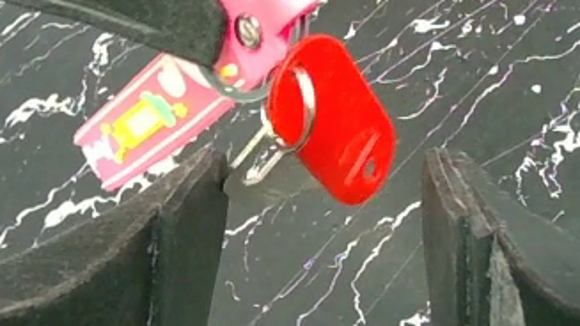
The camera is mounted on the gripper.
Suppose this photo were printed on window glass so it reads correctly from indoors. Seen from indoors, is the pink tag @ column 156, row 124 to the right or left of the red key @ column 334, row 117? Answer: left
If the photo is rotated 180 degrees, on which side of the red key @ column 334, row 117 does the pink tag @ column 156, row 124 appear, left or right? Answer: right
